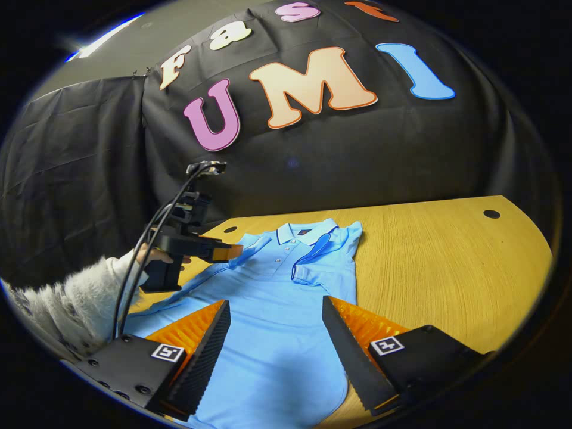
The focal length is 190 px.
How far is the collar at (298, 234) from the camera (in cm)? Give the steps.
Physical span ≈ 14.9 cm
Edges: (277, 237), (332, 230)
Span in pixels = √((332 − 277)² + (237 − 230)²) = 55 px
Distance = focal length × physical span / span in pixels = 190 × 14.9 / 55 = 51.5 cm
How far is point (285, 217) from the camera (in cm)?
67.7
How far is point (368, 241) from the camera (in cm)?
37.3
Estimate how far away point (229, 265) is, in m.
0.420
